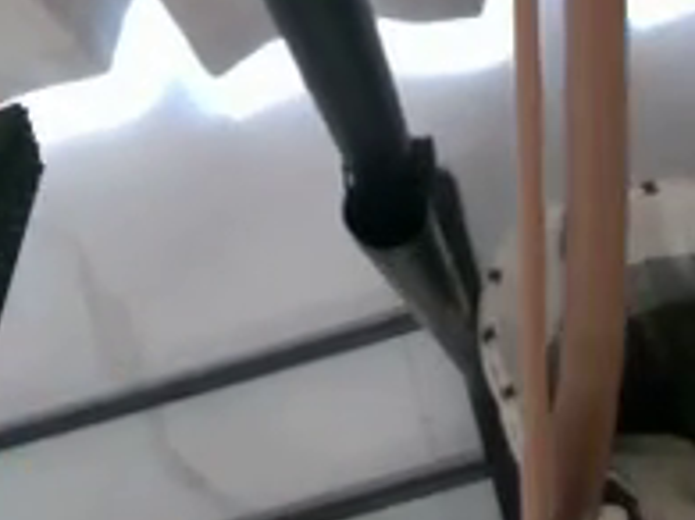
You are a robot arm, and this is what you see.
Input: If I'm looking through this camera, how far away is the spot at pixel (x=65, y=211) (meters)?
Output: Estimated at 1.143 metres.
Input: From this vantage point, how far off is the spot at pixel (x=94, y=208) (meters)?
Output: Close to 1.140 metres.
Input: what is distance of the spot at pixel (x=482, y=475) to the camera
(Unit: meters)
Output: I'd say 1.058 metres.
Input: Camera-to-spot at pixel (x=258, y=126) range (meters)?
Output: Looks like 1.130 metres.
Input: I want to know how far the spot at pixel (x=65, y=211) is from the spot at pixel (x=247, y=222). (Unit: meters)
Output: ~0.181 metres
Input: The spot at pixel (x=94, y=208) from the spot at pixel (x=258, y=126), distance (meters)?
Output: Estimated: 0.179 metres.
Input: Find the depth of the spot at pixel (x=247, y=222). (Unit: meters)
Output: The depth is 1.121 metres.
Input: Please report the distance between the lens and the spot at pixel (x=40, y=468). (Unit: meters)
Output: Estimated at 1.111 metres.
